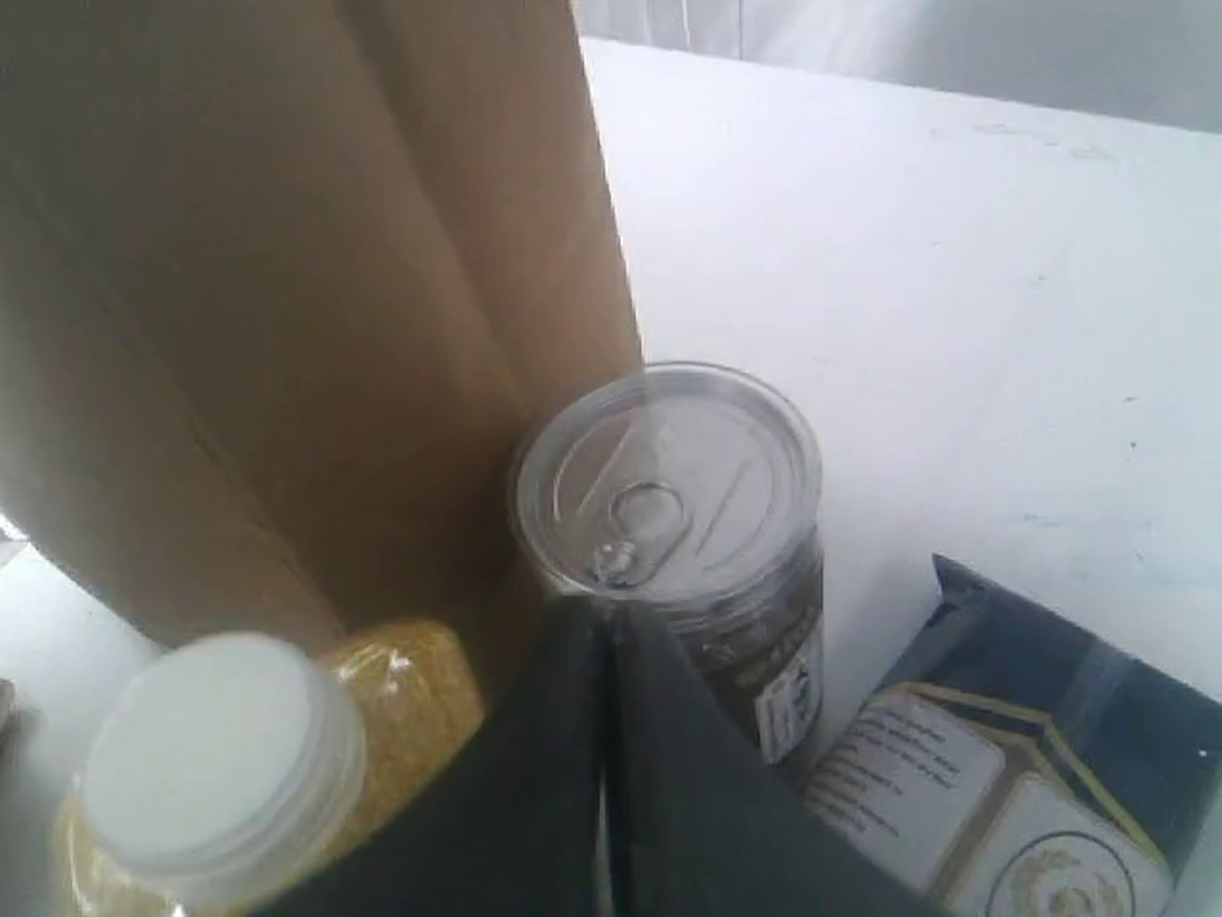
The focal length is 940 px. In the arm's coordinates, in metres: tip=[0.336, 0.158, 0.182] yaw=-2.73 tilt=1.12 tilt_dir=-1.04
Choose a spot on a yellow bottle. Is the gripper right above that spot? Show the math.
Yellow bottle: at (247, 763)
Going straight down, the gripper lands: below the image
Offset right in the image ≈ -0.061 m
Offset up in the image ≈ 0.003 m
Image right, in the arm's axes = (cos(yaw), sin(yaw)) = (cos(-2.73), sin(-2.73)) = (-0.916, -0.400)
Image up, in the arm's axes = (-sin(yaw), cos(yaw)) = (0.400, -0.916)
Move = offset right * image right + offset up * image up = -0.061 * (-0.916, -0.400) + 0.003 * (0.400, -0.916) = (0.057, 0.022) m
Target = tip + move = (0.336, 0.158) + (0.057, 0.022) = (0.393, 0.180) m
Distance to move = sqrt(0.057^2 + 0.022^2) = 0.061 m
Lined up (within 0.02 m)? 0.061 >= 0.02, so no
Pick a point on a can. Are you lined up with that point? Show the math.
Can: at (667, 501)
Going straight down, the gripper lands: below the image
Offset right in the image ≈ 0.000 m
Offset up in the image ≈ 0.078 m
Image right, in the arm's axes = (cos(yaw), sin(yaw)) = (cos(-2.73), sin(-2.73)) = (-0.916, -0.400)
Image up, in the arm's axes = (-sin(yaw), cos(yaw)) = (0.400, -0.916)
Move = offset right * image right + offset up * image up = 0.000 * (-0.916, -0.400) + 0.078 * (0.400, -0.916) = (0.031, -0.071) m
Target = tip + move = (0.336, 0.158) + (0.031, -0.071) = (0.367, 0.087) m
Distance to move = sqrt(0.031^2 + (-0.071)^2) = 0.077 m
Lined up (within 0.02 m)? 0.077 >= 0.02, so no
